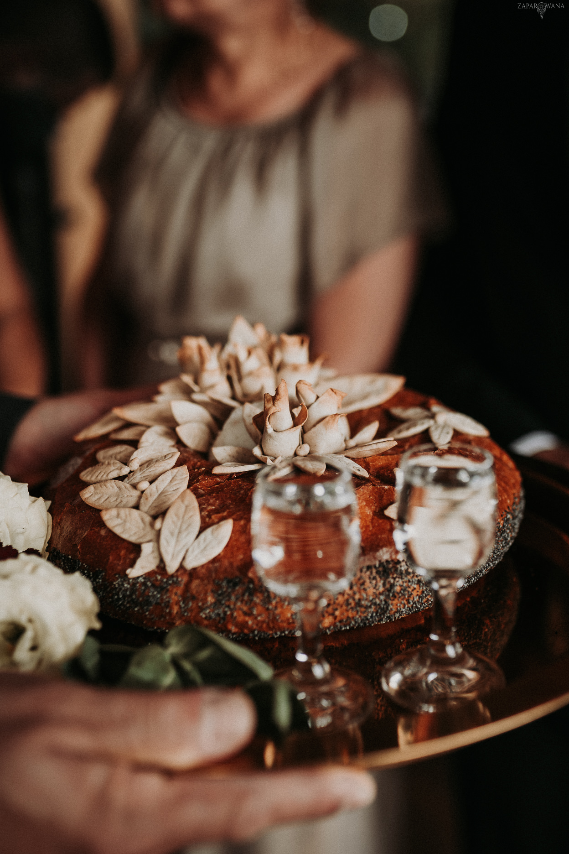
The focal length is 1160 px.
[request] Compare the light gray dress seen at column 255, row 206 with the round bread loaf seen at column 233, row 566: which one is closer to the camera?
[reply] The round bread loaf.
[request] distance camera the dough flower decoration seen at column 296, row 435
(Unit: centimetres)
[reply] 68.5 centimetres.
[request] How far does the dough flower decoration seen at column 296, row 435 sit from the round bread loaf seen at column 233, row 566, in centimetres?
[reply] 8.5 centimetres.
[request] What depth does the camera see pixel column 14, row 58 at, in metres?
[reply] 1.353 metres.
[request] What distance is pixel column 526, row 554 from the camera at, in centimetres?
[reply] 76.1 centimetres.
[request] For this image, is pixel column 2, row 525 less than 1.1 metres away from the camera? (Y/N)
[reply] Y.
